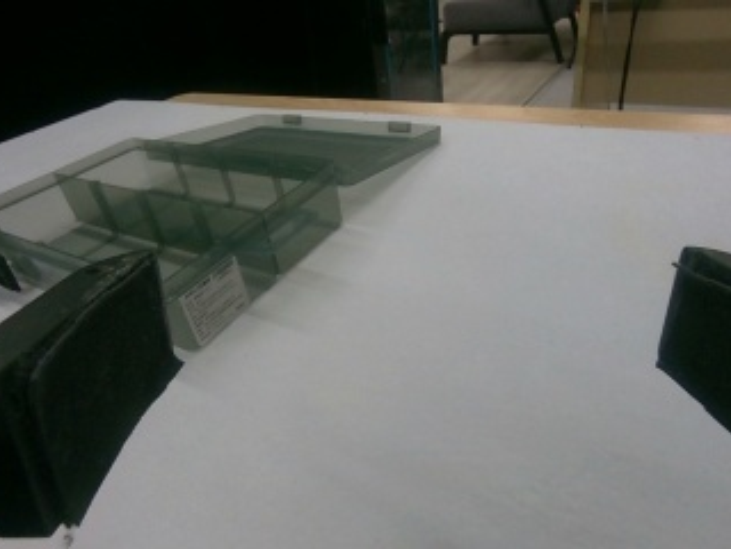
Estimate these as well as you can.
camera to the spot at (508, 131) distance pls
(Unit: cm) A rough figure will do. around 40 cm
camera to the spot at (270, 442) longer than camera to the spot at (291, 332)? nope
which one closer to camera, the spot at (124, 78) or the spot at (643, 101)? the spot at (124, 78)
From where this photo was taken, how far away is the spot at (458, 282), in cm? A rough figure will do. around 25 cm
At what distance from the camera does the spot at (517, 332) appear, in cm? A rough figure will do. around 21 cm
Compute the norm of the vector from the spot at (458, 282) to the spot at (270, 442). (Unit: cm) A rough figure will do. around 12 cm
